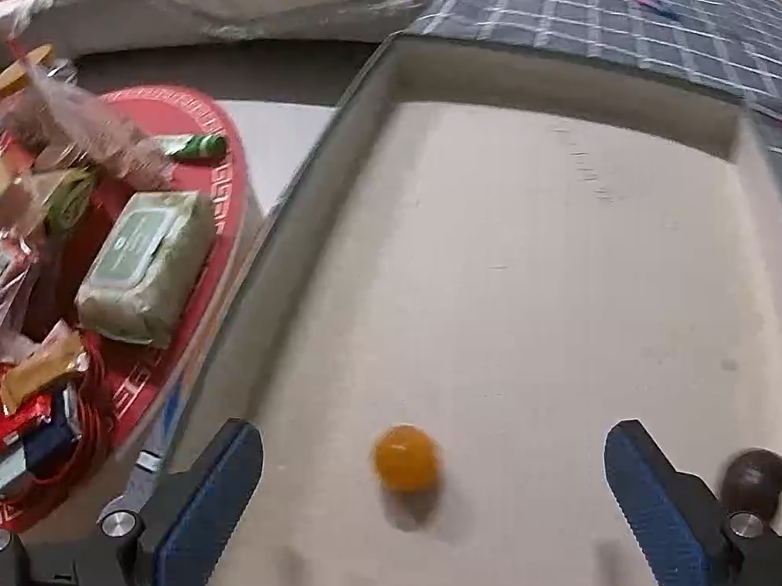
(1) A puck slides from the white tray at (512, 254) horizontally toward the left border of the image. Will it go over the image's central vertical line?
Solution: Yes.
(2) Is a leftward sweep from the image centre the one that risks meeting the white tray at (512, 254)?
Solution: No.
